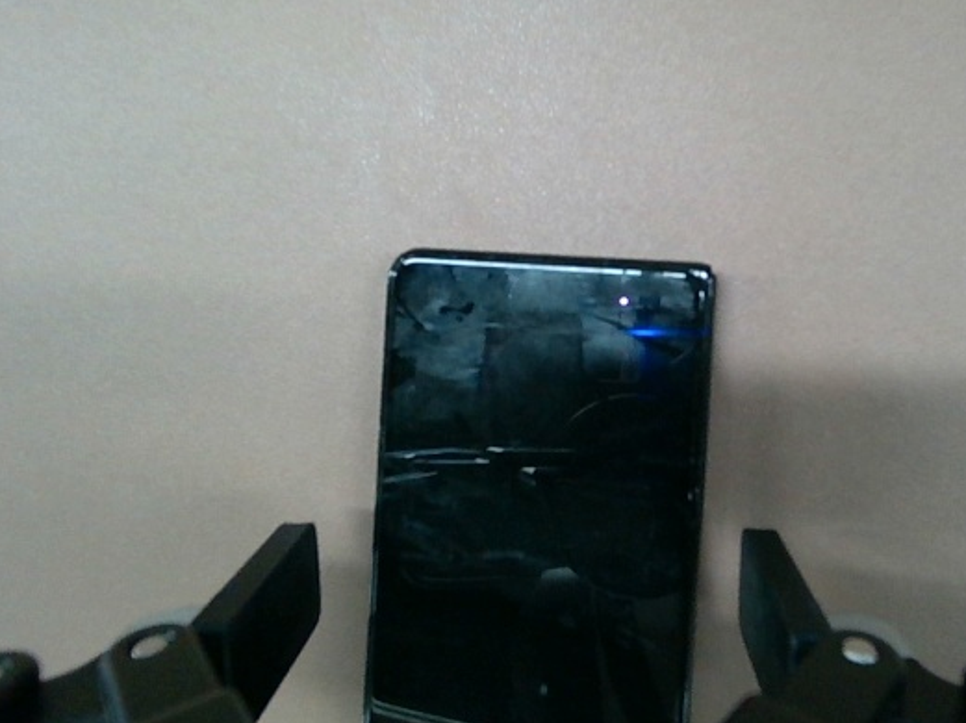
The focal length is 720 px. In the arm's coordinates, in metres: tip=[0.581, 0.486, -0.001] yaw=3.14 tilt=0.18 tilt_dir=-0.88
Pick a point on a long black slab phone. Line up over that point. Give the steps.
Long black slab phone: pixel (536, 486)
Spot straight below the gripper: (536, 545)
Error right in the picture: about 0.002 m
Error up in the picture: about 0.016 m
Picture right, in the arm's axes = (cos(yaw), sin(yaw)) = (cos(3.14), sin(3.14)) = (-1.000, 0.002)
Picture up, in the arm's axes = (-sin(yaw), cos(yaw)) = (-0.002, -1.000)
Move = error right * picture right + error up * picture up = 0.002 * (-1.000, 0.002) + 0.016 * (-0.002, -1.000) = (-0.002, -0.016) m
New position = tip + move = (0.581, 0.486) + (-0.002, -0.016) = (0.579, 0.470) m
Length of the move = sqrt((-0.002)^2 + (-0.016)^2) = 0.016 m
Already lined up (within 0.02 m)? 0.016 < 0.02, so yes
